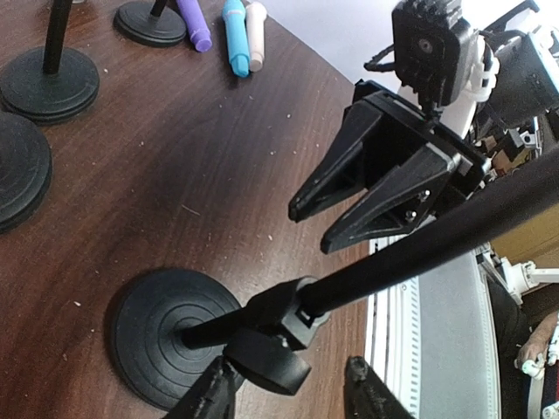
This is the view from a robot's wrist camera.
Prompt: What's the forward offset of the close stand at (36, 168) from the fingertips along the tool axis? Roughly is fine. Say it as you would aloud.
Response: ten centimetres

Prompt: The close stand at (36, 168) sideways from the fingers: how far? Roughly is fine. Say it as you would aloud.
Response: nineteen centimetres to the left

